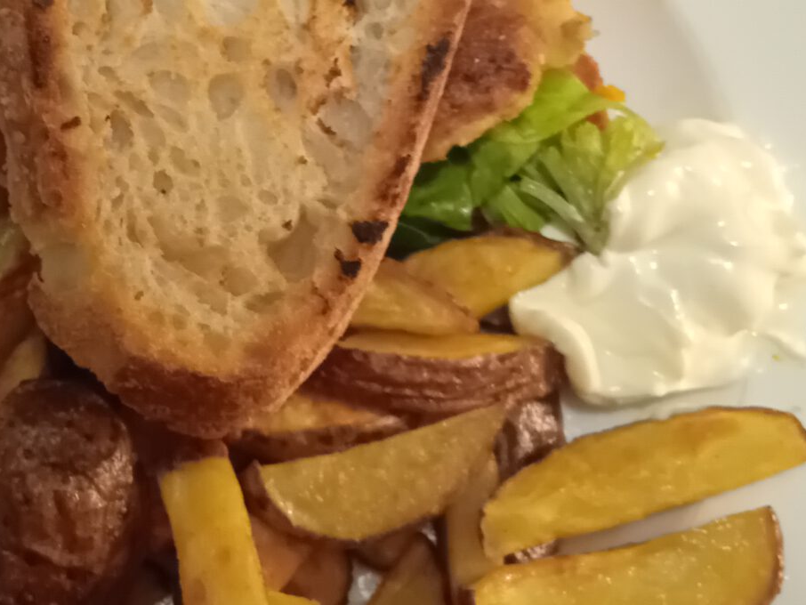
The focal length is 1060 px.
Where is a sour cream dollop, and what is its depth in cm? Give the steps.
Location: (683, 275)
Edges: (571, 379), (783, 183)
Size in the image = √((783 − 571)² + (379 − 183)²) = 289 px
Physical size ≈ 6.4 cm
Depth = focal length × physical size ÷ size in the image = 1060 × 6.4 ÷ 289 = 23.5 cm
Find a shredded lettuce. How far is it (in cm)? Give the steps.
Location: (535, 169)
Edges: (405, 216), (648, 127)
Size in the image = √((648 − 405)² + (216 − 127)²) = 259 px
Physical size ≈ 6.1 cm
Depth = focal length × physical size ÷ size in the image = 1060 × 6.1 ÷ 259 = 25.0 cm
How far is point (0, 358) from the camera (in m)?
0.208
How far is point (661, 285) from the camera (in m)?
0.235
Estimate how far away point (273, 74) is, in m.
0.197
